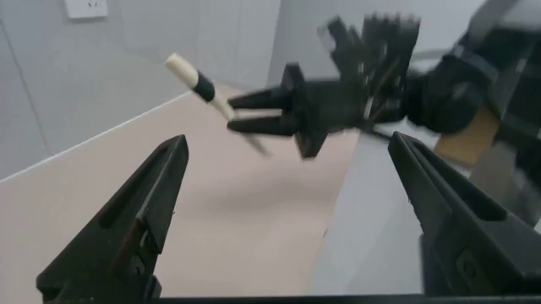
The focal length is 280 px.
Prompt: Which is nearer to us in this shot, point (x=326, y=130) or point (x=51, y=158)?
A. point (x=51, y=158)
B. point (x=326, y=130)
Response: B. point (x=326, y=130)

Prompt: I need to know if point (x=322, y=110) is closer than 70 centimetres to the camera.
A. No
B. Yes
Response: B. Yes

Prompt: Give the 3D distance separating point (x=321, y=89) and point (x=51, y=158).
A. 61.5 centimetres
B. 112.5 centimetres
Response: A. 61.5 centimetres

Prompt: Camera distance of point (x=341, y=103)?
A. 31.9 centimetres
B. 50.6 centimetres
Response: A. 31.9 centimetres

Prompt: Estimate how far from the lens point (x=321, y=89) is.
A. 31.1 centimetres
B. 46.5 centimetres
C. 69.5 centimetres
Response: A. 31.1 centimetres

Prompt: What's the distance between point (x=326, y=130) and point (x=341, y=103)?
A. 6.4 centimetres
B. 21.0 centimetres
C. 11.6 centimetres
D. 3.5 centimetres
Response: D. 3.5 centimetres

